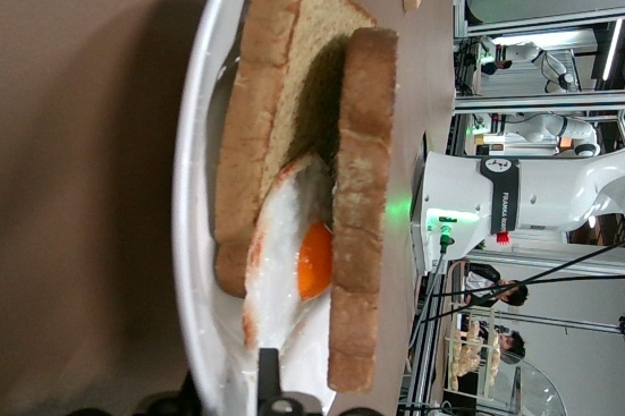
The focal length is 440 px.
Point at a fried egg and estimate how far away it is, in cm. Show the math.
Location: (290, 248)
Edge pixels: (283, 346), (296, 159)
Apparent span = √((296 − 283)² + (346 − 159)²) = 187 px
Actual span ≈ 7.3 cm
Depth = focal length × actual span / apparent span = 440 × 7.3 / 187 = 17.2 cm
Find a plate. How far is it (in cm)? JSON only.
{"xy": [222, 366], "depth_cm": 12.7}
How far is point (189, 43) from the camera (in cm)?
16.5
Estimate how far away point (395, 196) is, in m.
0.574
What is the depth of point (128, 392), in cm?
14.5
